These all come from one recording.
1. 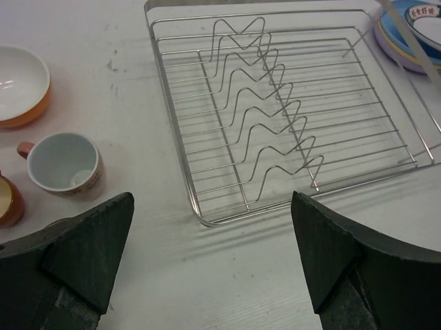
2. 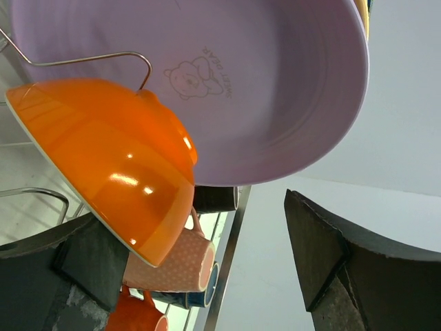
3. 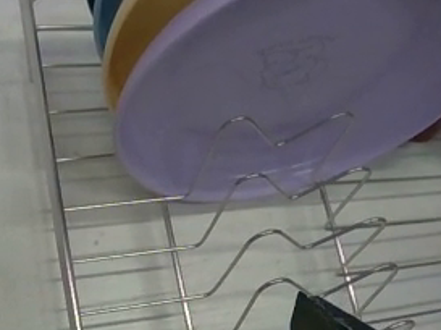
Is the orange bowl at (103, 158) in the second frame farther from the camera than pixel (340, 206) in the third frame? nope
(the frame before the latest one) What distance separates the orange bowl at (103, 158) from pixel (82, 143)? 0.9 cm
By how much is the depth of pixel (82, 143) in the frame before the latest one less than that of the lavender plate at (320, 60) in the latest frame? 23.2 cm
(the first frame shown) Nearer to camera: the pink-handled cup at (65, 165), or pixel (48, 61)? the pink-handled cup at (65, 165)
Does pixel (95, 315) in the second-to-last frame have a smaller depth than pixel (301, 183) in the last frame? yep
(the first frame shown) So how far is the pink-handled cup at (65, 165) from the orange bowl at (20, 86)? 15.2 cm
